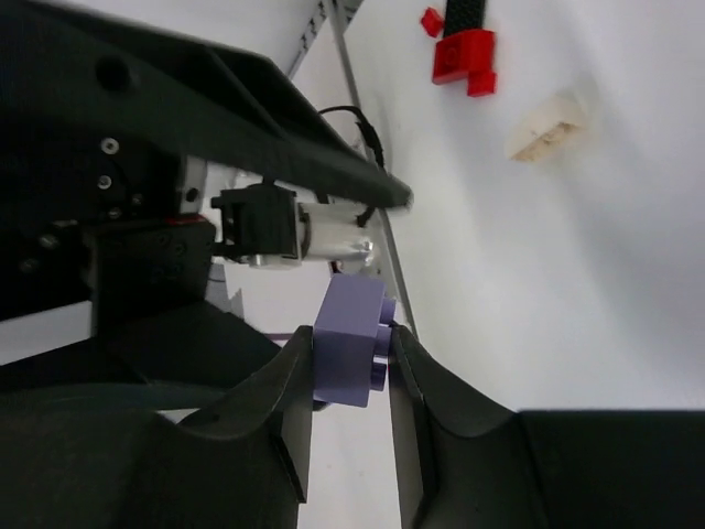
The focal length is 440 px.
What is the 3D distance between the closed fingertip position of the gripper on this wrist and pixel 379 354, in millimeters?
17

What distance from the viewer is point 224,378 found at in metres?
0.152

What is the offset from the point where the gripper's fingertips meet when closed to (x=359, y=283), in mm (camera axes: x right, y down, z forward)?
(2, -17, 2)

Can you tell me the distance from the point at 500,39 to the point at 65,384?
371 mm

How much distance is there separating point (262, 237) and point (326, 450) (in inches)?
13.37

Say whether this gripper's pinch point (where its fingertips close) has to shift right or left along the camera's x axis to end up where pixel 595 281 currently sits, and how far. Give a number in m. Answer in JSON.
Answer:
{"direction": "right", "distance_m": 0.159}

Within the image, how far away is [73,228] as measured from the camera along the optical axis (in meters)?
0.148

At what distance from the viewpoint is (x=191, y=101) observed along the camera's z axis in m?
0.106

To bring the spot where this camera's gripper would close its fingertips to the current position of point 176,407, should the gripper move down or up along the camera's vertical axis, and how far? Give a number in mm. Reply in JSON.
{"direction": "down", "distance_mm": 24}

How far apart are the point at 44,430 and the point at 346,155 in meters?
0.105

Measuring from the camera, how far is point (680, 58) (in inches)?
9.57

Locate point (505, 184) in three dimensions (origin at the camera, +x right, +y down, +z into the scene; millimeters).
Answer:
(116, -68, 347)

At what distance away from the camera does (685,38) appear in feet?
0.790

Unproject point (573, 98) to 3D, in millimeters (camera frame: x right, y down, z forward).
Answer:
(147, -118, 297)

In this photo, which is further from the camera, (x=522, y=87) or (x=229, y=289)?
(x=229, y=289)

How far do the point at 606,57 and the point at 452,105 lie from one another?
14.1cm

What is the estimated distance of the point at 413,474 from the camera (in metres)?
0.080

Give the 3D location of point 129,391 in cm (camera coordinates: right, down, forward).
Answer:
(-7.4, 3.9, 13.8)

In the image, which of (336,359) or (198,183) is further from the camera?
(198,183)

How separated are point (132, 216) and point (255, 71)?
2.75 inches

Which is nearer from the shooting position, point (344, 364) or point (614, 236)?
point (344, 364)

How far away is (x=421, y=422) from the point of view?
7.1 centimetres

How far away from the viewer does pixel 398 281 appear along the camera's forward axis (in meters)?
0.468

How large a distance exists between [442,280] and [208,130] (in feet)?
1.073

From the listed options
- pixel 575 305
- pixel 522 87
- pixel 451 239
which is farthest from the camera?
pixel 451 239

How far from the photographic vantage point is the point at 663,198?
25.1 cm

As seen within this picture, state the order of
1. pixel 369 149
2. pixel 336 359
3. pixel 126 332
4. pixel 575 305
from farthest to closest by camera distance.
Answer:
pixel 369 149 > pixel 575 305 > pixel 126 332 > pixel 336 359
